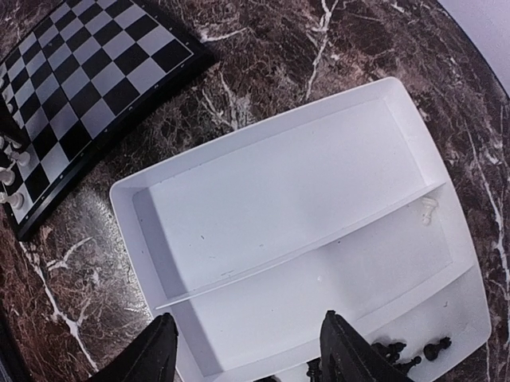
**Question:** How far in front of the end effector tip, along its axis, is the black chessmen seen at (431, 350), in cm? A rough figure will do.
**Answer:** 4 cm

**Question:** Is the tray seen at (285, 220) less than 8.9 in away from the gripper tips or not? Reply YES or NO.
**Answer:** YES

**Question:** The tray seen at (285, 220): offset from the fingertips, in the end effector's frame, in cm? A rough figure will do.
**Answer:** 3 cm right, 3 cm down and 13 cm forward

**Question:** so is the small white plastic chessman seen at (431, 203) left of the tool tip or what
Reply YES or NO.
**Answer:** NO

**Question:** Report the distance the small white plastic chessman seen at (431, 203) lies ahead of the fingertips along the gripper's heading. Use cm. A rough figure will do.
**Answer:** 12 cm

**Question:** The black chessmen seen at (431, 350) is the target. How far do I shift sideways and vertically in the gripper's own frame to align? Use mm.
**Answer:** 172 mm right and 127 mm down

